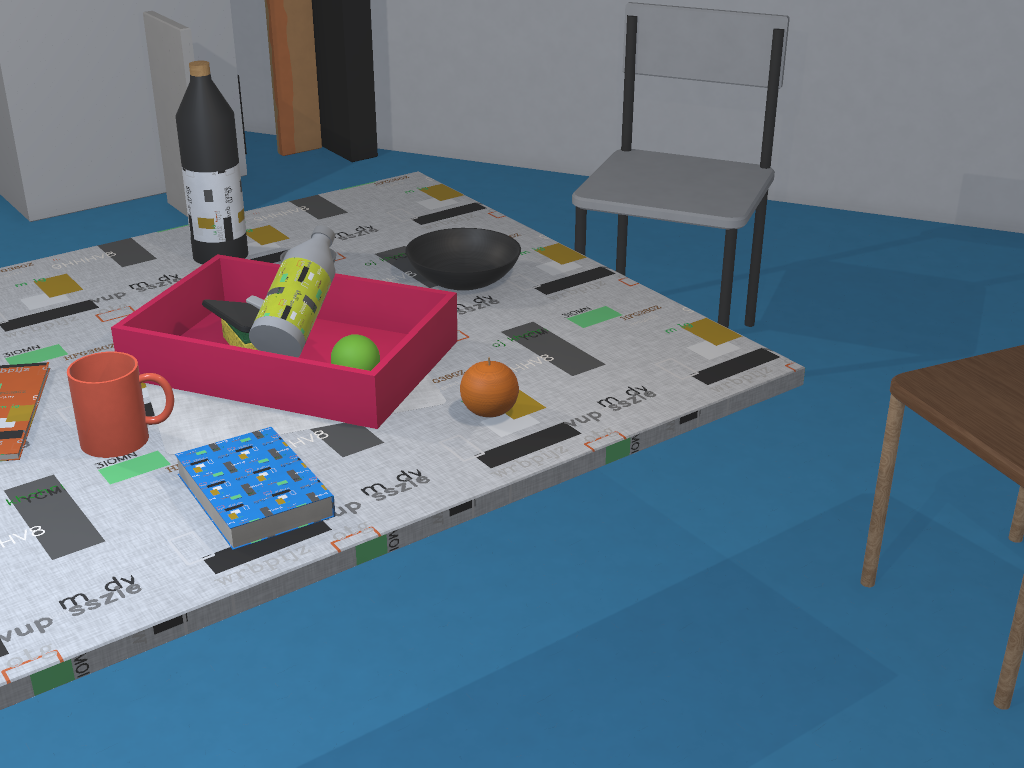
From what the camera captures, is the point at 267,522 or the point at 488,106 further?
the point at 488,106

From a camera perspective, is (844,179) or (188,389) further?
(844,179)

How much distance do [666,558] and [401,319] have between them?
3.475 feet

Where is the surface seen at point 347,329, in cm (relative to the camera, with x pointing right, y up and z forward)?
(-23.5, 7.8, 185.2)

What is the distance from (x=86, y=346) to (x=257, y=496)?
52.3 cm

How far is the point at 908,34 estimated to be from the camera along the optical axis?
160.81 inches

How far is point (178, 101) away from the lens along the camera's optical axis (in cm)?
410.4

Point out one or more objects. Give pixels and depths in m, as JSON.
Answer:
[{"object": "bowl", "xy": [463, 257], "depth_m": 2.058}, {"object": "book", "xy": [254, 487], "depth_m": 1.445}]

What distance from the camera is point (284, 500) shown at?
142.2 cm

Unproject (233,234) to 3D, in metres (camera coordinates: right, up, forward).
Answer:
(-0.439, 0.235, 2.045)

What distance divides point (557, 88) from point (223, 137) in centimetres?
277.5

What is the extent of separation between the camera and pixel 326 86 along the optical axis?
4.82m

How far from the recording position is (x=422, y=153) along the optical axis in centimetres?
491.1

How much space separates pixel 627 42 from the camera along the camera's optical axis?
3.38 m

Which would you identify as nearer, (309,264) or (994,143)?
(309,264)

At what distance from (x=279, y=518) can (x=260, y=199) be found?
3235 millimetres

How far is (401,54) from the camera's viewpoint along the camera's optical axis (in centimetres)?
475.8

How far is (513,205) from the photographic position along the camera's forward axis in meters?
4.44
